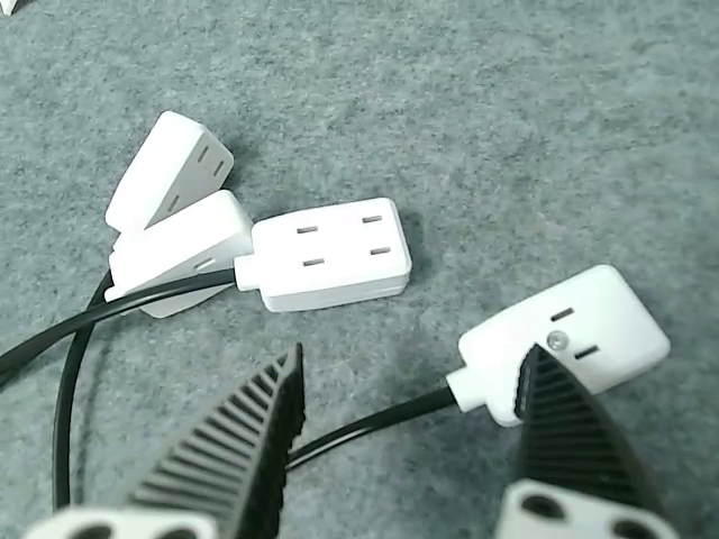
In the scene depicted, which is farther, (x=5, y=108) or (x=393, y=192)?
(x=5, y=108)

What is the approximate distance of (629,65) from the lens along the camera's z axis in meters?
0.201

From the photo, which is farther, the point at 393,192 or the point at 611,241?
the point at 393,192

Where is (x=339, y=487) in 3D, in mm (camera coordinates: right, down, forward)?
(-6, 68, 160)

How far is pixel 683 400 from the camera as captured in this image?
149 millimetres

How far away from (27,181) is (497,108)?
0.736 feet

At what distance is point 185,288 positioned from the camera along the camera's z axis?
18.0 cm

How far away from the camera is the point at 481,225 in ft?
0.610

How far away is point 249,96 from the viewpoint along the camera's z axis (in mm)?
239

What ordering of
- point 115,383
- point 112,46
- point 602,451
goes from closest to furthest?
point 602,451
point 115,383
point 112,46

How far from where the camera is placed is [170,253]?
0.180 meters

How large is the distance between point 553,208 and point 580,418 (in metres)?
0.103

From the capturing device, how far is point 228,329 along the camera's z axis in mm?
192

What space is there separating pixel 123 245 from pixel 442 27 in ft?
0.548

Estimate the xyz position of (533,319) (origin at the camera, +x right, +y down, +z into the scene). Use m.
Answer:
(0.051, 0.014, 0.147)

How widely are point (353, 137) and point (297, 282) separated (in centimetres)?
8.0

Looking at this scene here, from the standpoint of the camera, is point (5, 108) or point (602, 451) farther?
point (5, 108)

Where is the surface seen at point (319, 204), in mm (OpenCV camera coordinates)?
(-15, -27, 206)

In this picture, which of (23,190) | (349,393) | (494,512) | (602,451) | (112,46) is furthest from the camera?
(112,46)

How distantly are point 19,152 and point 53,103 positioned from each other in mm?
32

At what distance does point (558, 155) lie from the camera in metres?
0.190

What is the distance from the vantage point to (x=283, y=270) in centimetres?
16.6

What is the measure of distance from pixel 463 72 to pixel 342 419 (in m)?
0.151
